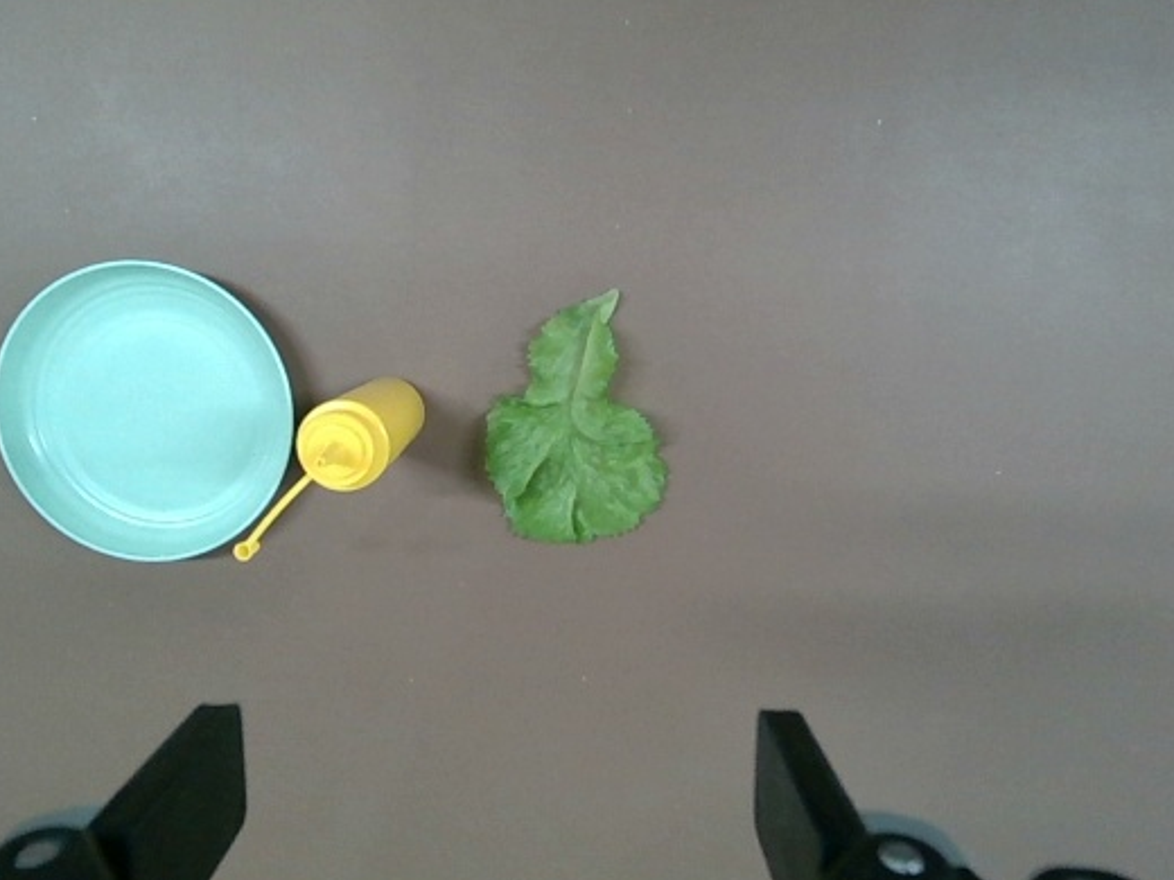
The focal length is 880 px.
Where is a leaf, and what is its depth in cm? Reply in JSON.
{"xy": [572, 459], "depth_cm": 57.7}
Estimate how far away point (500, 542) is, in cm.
60.1
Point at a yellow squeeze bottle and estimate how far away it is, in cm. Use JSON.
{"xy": [357, 432], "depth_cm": 43.9}
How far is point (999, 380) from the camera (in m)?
0.576
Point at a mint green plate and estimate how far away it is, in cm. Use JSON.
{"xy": [141, 386], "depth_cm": 58.3}
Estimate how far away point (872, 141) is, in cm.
55.7
